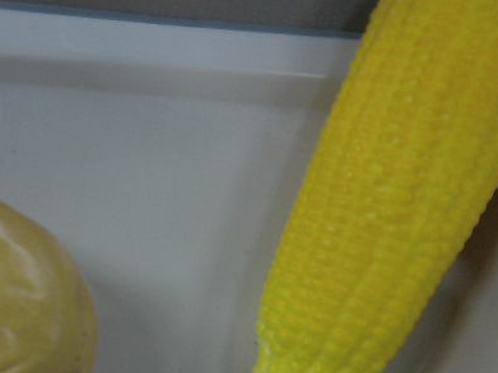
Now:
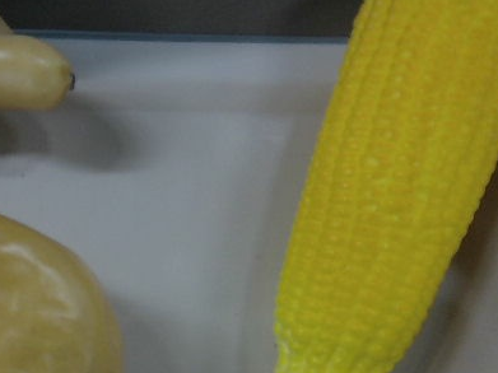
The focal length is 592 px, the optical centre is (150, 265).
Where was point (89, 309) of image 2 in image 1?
moved
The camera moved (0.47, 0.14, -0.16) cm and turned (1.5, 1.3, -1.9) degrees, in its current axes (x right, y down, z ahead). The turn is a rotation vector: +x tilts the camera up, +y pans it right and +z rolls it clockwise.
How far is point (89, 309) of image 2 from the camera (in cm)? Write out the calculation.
Same point in image 1: it moved, so can't triangulate
Estimated depth ≈ 14.0 cm
